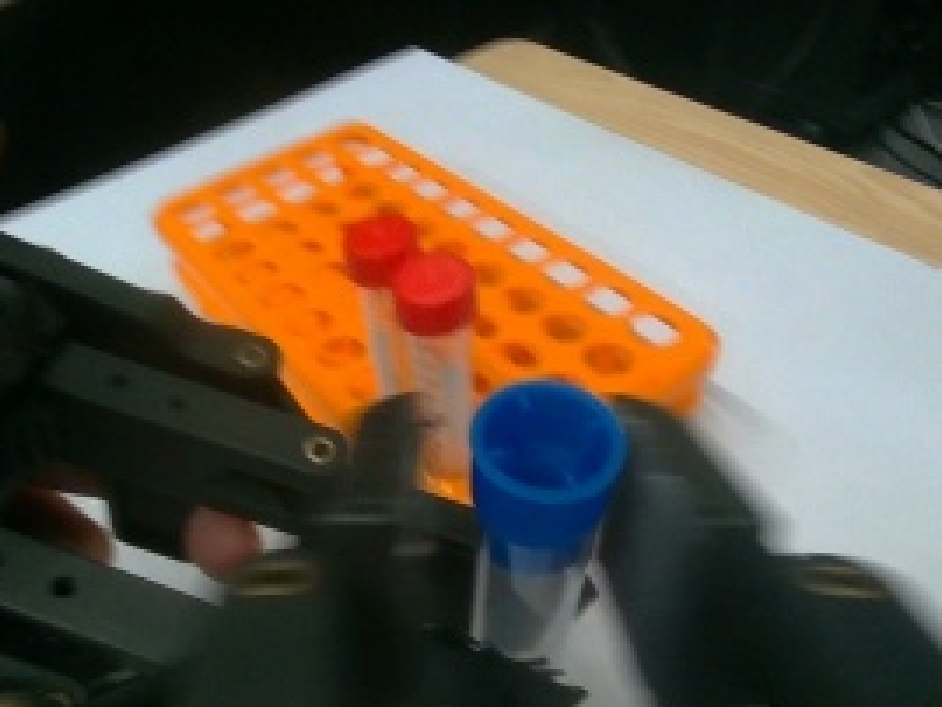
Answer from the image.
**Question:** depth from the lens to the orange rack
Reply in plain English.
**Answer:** From the lens, the orange rack is about 27.7 centimetres away.

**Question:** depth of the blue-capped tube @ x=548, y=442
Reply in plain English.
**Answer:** From the lens, the blue-capped tube @ x=548, y=442 is about 7.4 centimetres away.

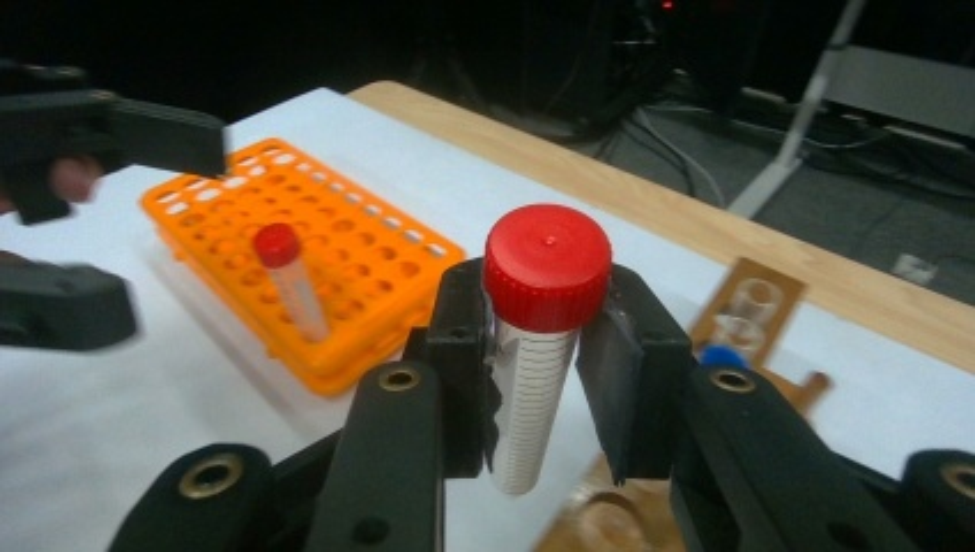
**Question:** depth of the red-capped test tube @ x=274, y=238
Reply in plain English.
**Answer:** From the lens, the red-capped test tube @ x=274, y=238 is about 22.8 centimetres away.

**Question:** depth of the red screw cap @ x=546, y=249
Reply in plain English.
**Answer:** From the lens, the red screw cap @ x=546, y=249 is about 7.1 centimetres away.

